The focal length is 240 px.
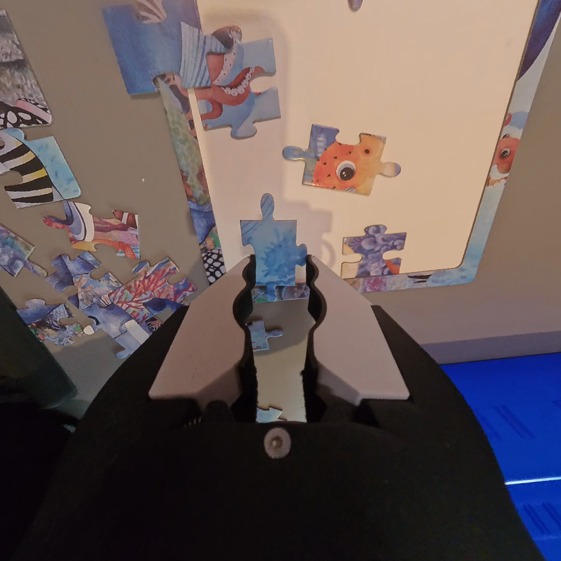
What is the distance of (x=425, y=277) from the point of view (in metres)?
0.193

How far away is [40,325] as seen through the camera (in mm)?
200

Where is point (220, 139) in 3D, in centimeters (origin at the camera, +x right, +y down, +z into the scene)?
(-3.7, -8.6, 14.5)

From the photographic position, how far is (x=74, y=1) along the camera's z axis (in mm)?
116

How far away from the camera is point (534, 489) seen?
28.7 cm

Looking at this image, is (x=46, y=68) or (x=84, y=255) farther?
(x=84, y=255)

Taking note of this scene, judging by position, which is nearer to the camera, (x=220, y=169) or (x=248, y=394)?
(x=220, y=169)

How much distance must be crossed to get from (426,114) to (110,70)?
182 millimetres

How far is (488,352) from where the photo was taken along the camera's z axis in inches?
9.24

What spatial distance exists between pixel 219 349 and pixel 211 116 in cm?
13.7

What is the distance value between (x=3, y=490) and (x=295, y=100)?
13.59 inches

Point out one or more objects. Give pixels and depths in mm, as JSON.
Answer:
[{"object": "blue floor", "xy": [500, 425], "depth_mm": 175}, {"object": "board", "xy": [394, 76], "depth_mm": 133}]

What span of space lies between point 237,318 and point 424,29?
0.178 m

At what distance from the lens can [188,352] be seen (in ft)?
0.241

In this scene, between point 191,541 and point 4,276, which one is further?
point 4,276

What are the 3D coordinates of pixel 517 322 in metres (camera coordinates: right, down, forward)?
(0.219, 0.039, 0.218)

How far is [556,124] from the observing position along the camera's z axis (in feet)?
0.481

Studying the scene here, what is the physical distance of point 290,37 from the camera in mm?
124
